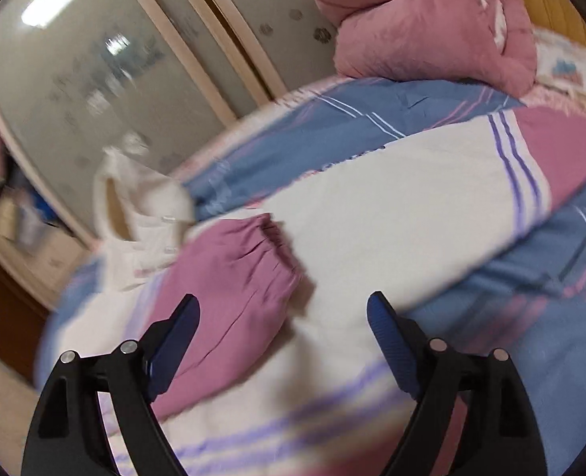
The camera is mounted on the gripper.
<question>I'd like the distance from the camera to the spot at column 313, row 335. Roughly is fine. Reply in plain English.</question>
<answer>6 in or so.</answer>
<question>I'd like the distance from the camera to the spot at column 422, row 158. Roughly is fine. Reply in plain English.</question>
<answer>8 in or so.</answer>
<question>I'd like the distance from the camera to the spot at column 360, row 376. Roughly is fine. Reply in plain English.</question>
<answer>5 in or so.</answer>
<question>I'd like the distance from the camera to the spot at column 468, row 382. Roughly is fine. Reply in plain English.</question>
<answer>2 in or so.</answer>
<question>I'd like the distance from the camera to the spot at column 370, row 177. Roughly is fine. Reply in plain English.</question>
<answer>9 in or so.</answer>
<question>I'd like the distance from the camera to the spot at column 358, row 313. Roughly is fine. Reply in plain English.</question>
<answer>6 in or so.</answer>
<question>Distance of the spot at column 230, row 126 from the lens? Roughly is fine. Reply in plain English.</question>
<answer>It's about 30 in away.</answer>
